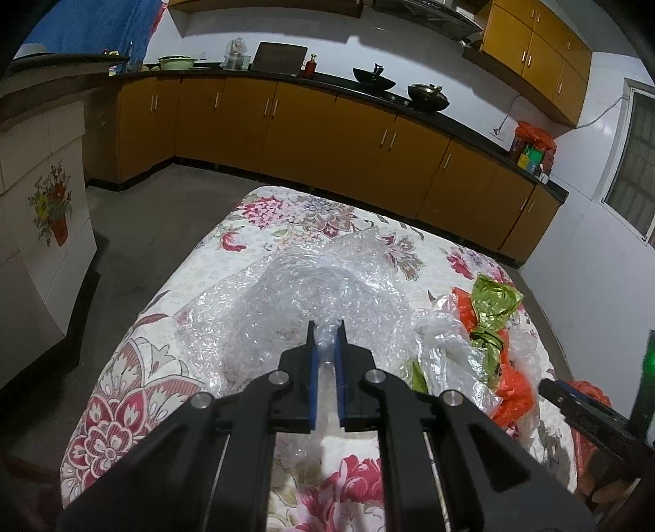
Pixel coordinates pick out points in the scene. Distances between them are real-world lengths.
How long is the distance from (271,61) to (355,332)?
2.21 m

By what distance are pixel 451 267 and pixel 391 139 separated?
4.164 ft

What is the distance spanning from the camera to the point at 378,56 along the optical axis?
1423mm

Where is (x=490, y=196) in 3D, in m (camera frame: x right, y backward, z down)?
(1.171, -1.459, -0.505)

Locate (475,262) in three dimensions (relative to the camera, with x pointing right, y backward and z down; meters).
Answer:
(0.291, -0.430, -0.010)

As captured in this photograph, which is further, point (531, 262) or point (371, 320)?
point (531, 262)

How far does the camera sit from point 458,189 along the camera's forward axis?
1487 millimetres

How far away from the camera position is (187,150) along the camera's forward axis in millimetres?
1532

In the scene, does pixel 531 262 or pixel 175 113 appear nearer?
pixel 175 113

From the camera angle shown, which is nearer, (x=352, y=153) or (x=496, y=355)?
(x=496, y=355)

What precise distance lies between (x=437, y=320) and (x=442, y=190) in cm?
157.6

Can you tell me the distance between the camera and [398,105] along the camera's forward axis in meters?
1.24

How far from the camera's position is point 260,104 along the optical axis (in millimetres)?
1315

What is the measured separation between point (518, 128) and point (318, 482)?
2.55m

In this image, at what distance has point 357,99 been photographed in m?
1.25

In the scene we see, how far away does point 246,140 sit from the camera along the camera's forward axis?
1.47m

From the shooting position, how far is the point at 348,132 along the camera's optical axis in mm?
1387

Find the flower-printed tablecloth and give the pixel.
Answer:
(123, 413)
